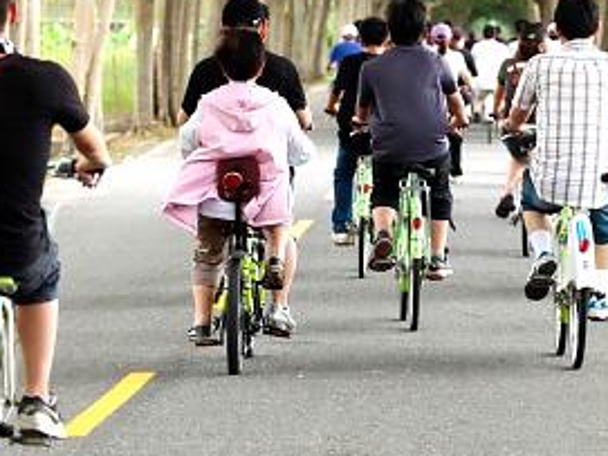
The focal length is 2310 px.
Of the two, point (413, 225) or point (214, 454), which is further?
point (413, 225)

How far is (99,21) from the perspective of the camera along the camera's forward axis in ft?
101

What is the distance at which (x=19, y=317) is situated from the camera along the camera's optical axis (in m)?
7.87

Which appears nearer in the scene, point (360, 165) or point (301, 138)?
point (301, 138)

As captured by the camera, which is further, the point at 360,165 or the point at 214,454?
the point at 360,165

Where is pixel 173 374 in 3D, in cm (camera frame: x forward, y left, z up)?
(1139, 64, -71)

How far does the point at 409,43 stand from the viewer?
13.5m

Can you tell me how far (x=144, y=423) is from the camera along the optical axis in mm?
9827

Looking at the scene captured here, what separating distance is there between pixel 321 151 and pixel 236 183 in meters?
22.8

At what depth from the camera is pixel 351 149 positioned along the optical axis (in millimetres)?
16086

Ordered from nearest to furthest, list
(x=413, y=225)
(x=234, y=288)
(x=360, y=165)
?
(x=234, y=288)
(x=413, y=225)
(x=360, y=165)

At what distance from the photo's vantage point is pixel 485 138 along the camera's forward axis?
129 ft

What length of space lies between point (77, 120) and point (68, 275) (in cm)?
903

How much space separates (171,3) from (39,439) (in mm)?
32225

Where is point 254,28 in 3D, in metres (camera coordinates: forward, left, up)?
(11.80, 0.25, 1.02)

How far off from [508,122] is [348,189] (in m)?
4.48

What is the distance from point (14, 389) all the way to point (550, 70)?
5.19 metres

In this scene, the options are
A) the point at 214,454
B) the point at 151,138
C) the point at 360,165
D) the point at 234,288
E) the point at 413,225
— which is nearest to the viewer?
the point at 214,454

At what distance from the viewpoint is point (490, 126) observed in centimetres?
3949

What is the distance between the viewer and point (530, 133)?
1337cm

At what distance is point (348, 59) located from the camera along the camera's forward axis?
53.1ft

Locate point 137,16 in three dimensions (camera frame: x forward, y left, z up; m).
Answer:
(38.39, 2.75, 3.50)

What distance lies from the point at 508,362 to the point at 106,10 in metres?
20.5
